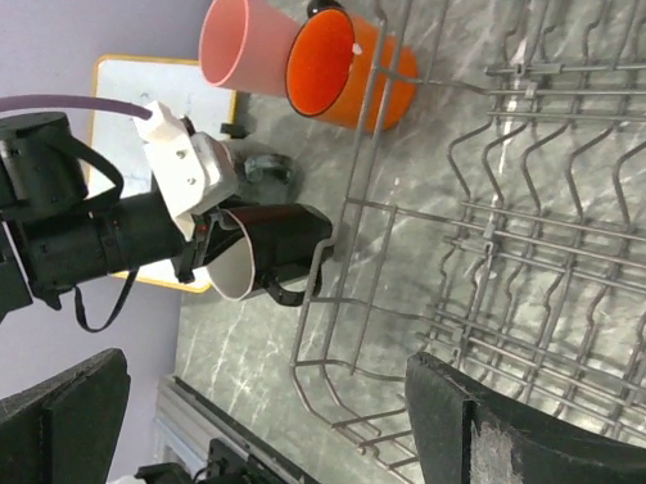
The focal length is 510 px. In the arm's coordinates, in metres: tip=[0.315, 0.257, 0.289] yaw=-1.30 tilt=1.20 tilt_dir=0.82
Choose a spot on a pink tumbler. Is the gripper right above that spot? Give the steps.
Pink tumbler: at (244, 46)
Where the gripper would land: (632, 338)
Gap right in the image: about -0.244 m
Gap up in the image: about 0.247 m
Image right, in the arm's axes = (cos(yaw), sin(yaw)) = (cos(-1.30), sin(-1.30)) = (0.267, -0.964)
Image up, in the arm's axes = (-sin(yaw), cos(yaw)) = (0.964, 0.267)
Move = gap right * image right + gap up * image up = -0.244 * (0.267, -0.964) + 0.247 * (0.964, 0.267) = (0.173, 0.301) m
Target = tip + move = (0.315, 0.257) + (0.173, 0.301) = (0.488, 0.558) m
Length of the move = sqrt(0.173^2 + 0.301^2) = 0.347 m
Lined up (within 0.02 m)? 0.347 >= 0.02, so no
